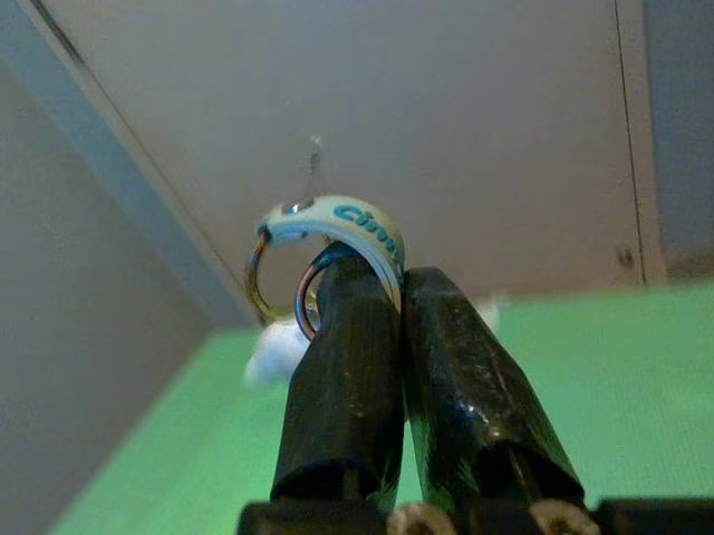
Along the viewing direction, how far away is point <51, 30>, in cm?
80.9 cm
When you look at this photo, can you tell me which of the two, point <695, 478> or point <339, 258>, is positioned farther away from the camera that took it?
point <695, 478>
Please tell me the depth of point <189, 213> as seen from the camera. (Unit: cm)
93.5 cm
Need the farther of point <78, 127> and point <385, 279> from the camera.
point <78, 127>
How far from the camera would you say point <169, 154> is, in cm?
88.3 cm
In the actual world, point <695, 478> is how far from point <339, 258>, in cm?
29.3 cm
